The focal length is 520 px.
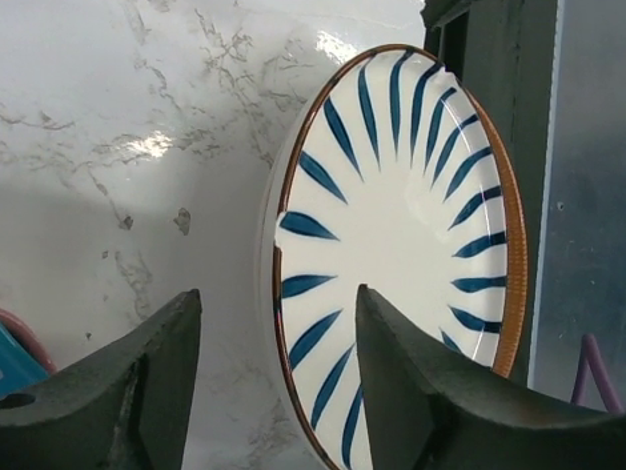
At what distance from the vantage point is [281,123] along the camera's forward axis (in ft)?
0.827

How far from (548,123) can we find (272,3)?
0.270 metres

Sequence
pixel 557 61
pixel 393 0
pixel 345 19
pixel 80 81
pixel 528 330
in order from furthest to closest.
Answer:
pixel 557 61 > pixel 528 330 > pixel 393 0 > pixel 345 19 > pixel 80 81

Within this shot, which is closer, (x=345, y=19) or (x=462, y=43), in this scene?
(x=345, y=19)

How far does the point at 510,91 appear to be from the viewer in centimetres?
38.6

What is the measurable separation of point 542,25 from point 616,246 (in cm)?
22.5

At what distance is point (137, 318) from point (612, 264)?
1.508 ft

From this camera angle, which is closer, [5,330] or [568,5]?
[5,330]

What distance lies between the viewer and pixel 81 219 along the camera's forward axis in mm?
189

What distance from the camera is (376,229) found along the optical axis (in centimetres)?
24.6

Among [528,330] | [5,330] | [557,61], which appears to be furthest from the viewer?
[557,61]

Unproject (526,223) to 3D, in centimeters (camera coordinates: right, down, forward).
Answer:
(15.9, -0.9, 39.9)

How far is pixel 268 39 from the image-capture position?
24.8 centimetres

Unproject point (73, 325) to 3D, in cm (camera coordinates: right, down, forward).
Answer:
(-8.8, 3.3, 18.6)

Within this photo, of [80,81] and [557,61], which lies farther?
[557,61]

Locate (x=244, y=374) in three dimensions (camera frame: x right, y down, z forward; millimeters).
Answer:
(-31, 64, 236)

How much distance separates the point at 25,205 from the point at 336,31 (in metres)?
0.180

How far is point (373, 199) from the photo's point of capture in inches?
9.55

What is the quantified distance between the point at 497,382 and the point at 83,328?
0.155m

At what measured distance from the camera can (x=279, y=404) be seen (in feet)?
0.816

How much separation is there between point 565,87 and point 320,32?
271mm

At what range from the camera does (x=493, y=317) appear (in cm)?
31.8

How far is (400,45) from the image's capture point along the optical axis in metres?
0.230
